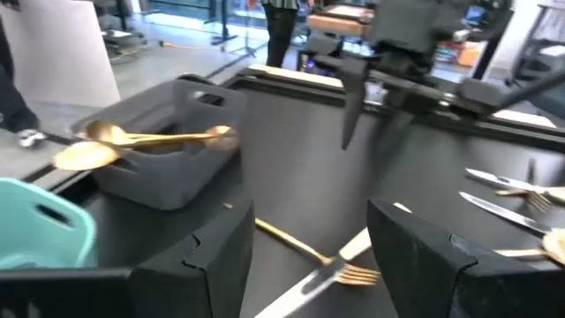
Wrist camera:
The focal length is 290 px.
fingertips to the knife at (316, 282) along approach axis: 5 inches
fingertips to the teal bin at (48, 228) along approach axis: 4 inches
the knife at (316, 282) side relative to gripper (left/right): right
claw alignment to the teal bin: 8 inches to the left / 3 inches down
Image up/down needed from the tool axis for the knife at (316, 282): down
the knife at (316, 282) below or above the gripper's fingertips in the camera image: below
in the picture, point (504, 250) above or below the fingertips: below
